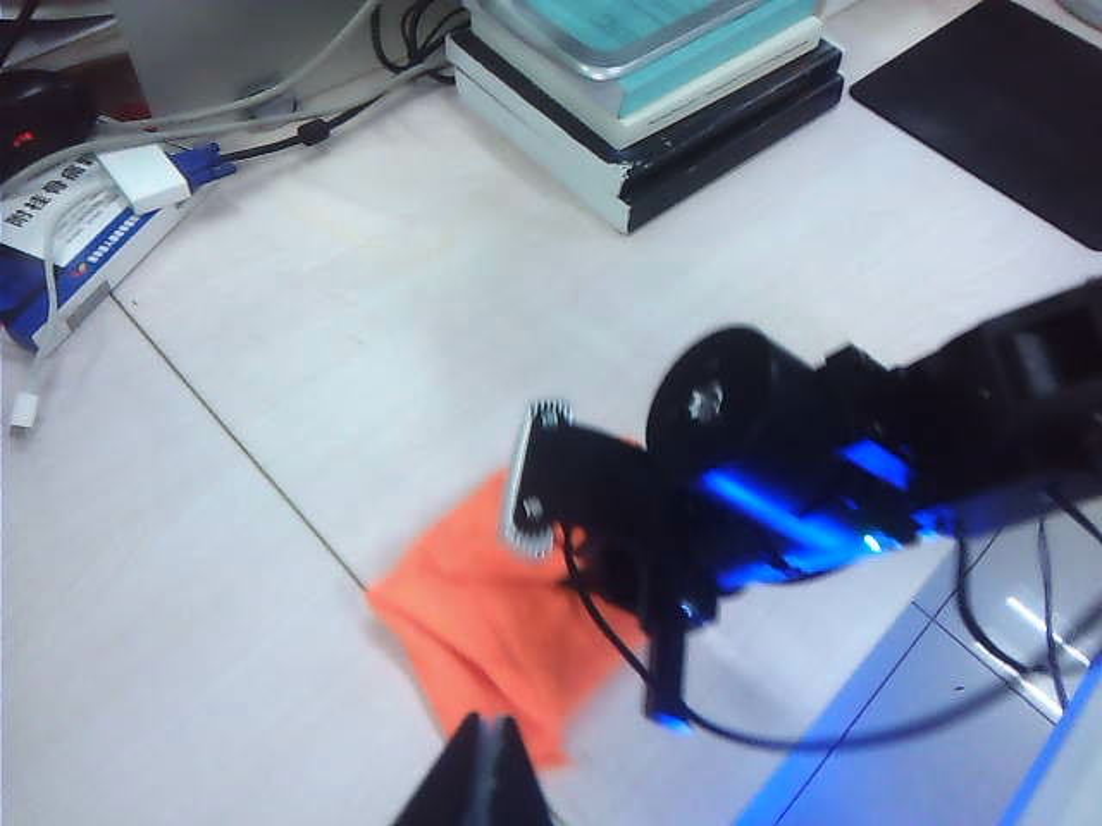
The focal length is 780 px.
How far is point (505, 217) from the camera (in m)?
0.615
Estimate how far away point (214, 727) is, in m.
0.394
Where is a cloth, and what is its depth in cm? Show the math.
Location: (491, 627)
Edge pixels: (435, 527), (564, 747)
Apparent span = √((564 - 435)² + (747 - 527)²) = 255 px
Physical span ≈ 14.0 cm
Depth = focal length × physical span / apparent span = 780 × 14.0 / 255 = 42.8 cm
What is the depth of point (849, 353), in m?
0.281
